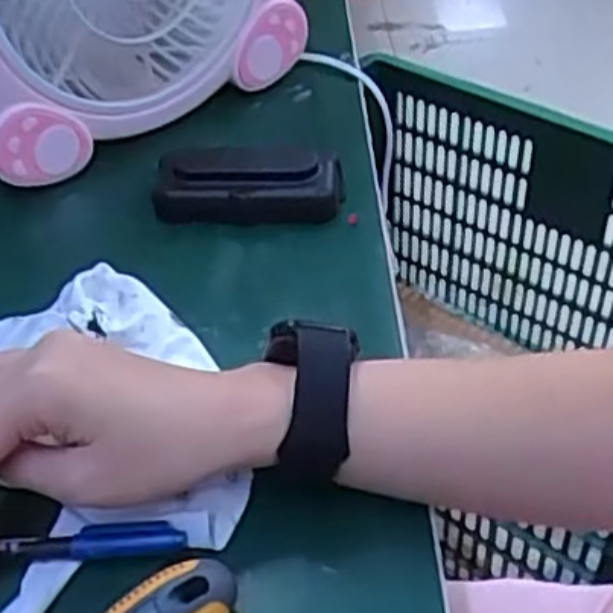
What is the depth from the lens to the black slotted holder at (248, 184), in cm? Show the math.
Opposite edges: (154, 185), (343, 184)
True size parallel to the image plane ≈ 11.2 cm
Size in the image = √((343 - 154)² + (185 - 184)²) = 189 px
Focal length ≈ 920 px
Distance from the camera = focal length × true size / size in the image = 920 × 11.2 / 189 = 54.5 cm
